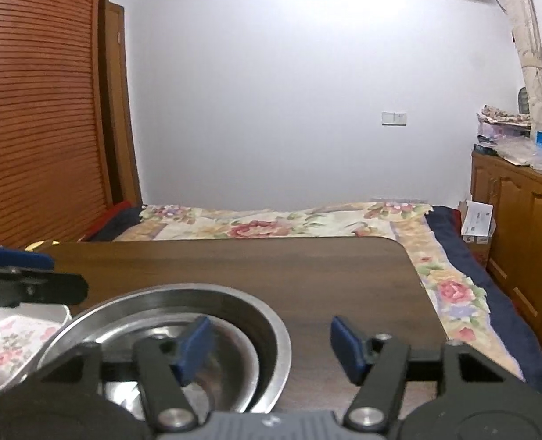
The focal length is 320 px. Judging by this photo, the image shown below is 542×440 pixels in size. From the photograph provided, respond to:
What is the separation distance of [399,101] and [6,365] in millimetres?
2309

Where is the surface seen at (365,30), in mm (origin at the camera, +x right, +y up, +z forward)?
(633, 1309, 1877)

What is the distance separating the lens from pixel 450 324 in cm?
64.7

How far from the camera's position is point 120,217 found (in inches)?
56.08

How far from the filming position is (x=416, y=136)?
6.676ft

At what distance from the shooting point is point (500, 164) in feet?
5.052

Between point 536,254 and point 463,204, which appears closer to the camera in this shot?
point 536,254

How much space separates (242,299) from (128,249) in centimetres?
37.3

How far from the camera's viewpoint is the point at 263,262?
42.3 centimetres

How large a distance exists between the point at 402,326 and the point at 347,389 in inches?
3.66

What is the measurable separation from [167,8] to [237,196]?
1.625 meters

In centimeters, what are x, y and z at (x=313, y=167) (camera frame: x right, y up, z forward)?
(29.5, 37.1, 224.4)

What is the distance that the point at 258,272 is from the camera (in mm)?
398

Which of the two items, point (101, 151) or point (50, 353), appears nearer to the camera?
point (50, 353)

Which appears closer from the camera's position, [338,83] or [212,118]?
[338,83]

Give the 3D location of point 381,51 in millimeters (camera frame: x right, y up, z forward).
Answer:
(738, 1154, 1906)

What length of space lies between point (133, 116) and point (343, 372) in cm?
262.5

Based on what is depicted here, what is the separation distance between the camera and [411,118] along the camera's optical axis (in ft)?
6.569

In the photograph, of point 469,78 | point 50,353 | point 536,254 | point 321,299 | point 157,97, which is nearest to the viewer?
point 50,353

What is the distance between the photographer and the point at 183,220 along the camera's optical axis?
5.021 feet

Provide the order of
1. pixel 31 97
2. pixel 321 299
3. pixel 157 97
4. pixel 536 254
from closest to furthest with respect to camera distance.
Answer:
pixel 321 299 < pixel 31 97 < pixel 536 254 < pixel 157 97

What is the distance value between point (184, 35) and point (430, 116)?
6.102ft

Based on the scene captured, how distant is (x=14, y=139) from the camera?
0.870 metres
